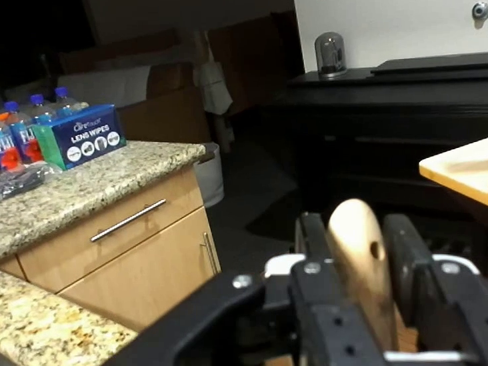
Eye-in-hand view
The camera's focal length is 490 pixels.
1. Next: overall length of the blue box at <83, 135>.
0.20 m
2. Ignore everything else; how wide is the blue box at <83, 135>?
0.12 m
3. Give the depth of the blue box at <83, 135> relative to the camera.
1.22 m
